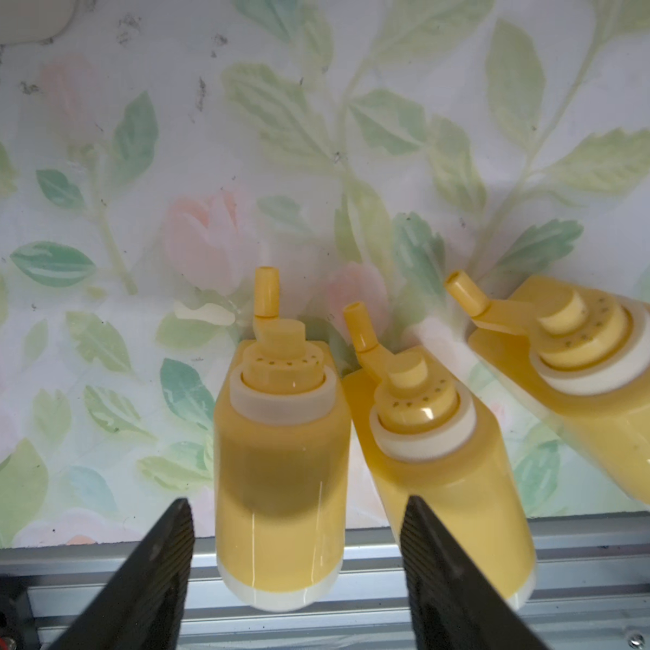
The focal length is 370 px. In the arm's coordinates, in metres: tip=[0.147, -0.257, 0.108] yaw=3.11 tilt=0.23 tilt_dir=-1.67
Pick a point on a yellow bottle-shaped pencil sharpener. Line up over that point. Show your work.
Yellow bottle-shaped pencil sharpener: at (426, 429)
Where the gripper would land: (301, 487)
Offset right in the picture ≈ 0.040 m
Offset up in the picture ≈ 0.011 m
Picture right, in the arm's axes = (cos(yaw), sin(yaw)) = (cos(3.11), sin(3.11)) = (-1.000, 0.032)
Picture up, in the arm's axes = (-sin(yaw), cos(yaw)) = (-0.032, -1.000)
Move = offset right × picture right + offset up × picture up = 0.040 × (-1.000, 0.032) + 0.011 × (-0.032, -1.000) = (-0.040, -0.010) m
Target = tip + move = (0.147, -0.257) + (-0.040, -0.010) = (0.107, -0.267) m
Distance to move = √((-0.040)² + (-0.010)²) = 0.041 m
Already lined up (within 0.02 m)? 0.041 ≥ 0.02, so no
